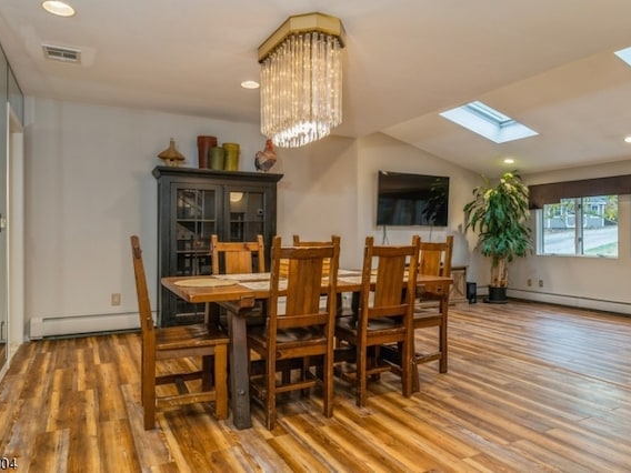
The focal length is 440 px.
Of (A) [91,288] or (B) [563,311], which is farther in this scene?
(B) [563,311]

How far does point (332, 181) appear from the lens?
572 centimetres

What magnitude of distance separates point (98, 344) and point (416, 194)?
469 cm

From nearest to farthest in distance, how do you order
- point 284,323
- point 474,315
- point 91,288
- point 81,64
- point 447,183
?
point 284,323, point 81,64, point 91,288, point 474,315, point 447,183

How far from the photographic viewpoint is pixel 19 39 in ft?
9.86

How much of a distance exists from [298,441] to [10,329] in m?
3.24

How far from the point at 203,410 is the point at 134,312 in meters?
2.38

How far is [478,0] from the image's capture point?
2515 millimetres

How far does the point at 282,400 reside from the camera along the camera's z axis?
2.81 metres

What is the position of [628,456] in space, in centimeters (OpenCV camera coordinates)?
(150, 105, 213)

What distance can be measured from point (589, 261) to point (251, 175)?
491cm

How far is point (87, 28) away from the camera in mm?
2854

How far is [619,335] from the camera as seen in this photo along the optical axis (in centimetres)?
470

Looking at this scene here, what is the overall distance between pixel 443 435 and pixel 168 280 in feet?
6.33

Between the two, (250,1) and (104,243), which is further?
(104,243)

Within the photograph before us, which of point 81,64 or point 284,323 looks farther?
point 81,64

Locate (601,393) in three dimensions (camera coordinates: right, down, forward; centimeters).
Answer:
(191, 105, 298)

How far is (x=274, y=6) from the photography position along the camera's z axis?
8.42ft

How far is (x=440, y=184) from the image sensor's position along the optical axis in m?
6.90

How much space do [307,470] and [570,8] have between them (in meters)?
2.87

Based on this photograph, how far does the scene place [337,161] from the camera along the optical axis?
18.8ft

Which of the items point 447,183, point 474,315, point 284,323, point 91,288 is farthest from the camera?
point 447,183

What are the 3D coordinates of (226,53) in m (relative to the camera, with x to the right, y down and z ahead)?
(-0.65, -1.34, 3.24)
